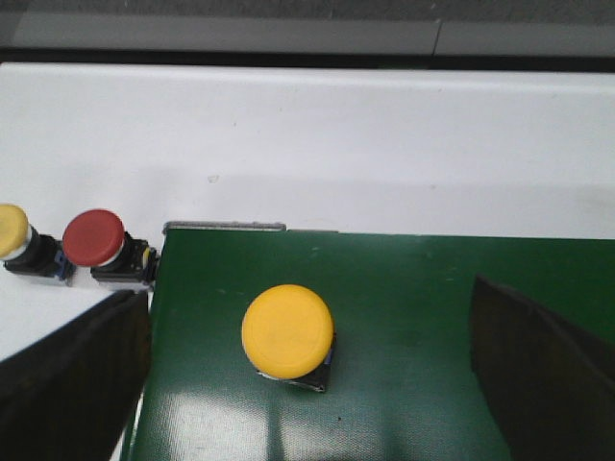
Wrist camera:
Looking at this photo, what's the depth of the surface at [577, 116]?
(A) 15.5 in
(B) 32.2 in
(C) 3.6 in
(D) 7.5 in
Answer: A
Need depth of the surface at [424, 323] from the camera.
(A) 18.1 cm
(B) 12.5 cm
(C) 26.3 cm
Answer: C
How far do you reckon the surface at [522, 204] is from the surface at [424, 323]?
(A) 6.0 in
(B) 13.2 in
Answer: A
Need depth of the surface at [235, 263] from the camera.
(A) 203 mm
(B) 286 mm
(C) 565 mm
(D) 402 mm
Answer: B
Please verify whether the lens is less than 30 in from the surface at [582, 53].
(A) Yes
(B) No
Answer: A
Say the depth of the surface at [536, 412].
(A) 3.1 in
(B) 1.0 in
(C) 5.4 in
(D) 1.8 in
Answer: A
